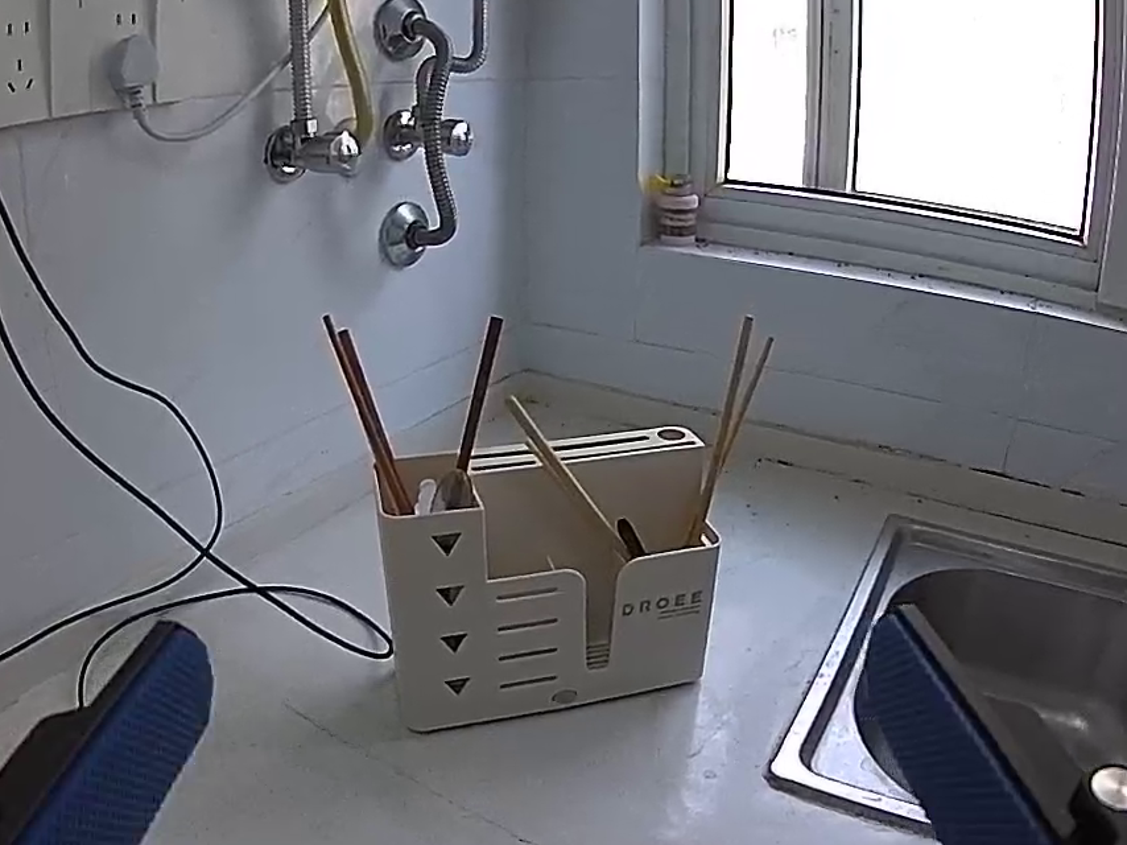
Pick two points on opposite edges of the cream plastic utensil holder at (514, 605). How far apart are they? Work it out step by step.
Physical size ≈ 20.7 cm
Edges: (388, 598), (718, 558)
Size in pixels = √((718 − 388)² + (598 − 558)²) = 332 px
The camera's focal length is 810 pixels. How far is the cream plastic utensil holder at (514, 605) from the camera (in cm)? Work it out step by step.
Distance = focal length × physical size / size in pixels = 810 × 20.7 / 332 = 50.5 cm
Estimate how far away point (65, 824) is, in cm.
6.7
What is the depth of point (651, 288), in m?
0.91
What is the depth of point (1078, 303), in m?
0.69
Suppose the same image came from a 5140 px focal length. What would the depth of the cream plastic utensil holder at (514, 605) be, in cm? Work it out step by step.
Distance = focal length × physical size / size in pixels = 5140 × 20.7 / 332 = 320.5 cm
